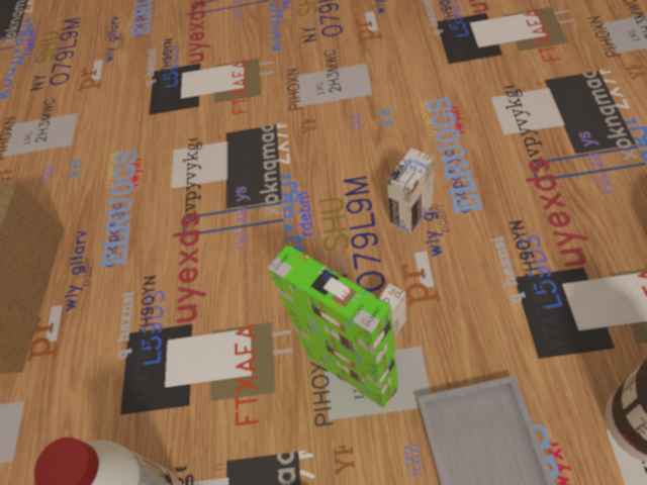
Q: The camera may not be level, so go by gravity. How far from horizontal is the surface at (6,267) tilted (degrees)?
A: 90°
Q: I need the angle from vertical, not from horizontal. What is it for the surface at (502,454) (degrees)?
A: 90°
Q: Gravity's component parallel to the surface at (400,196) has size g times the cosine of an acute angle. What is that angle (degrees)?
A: 0°
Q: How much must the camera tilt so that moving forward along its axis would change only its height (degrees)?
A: 32°
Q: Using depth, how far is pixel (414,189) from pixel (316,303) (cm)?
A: 16.9 centimeters
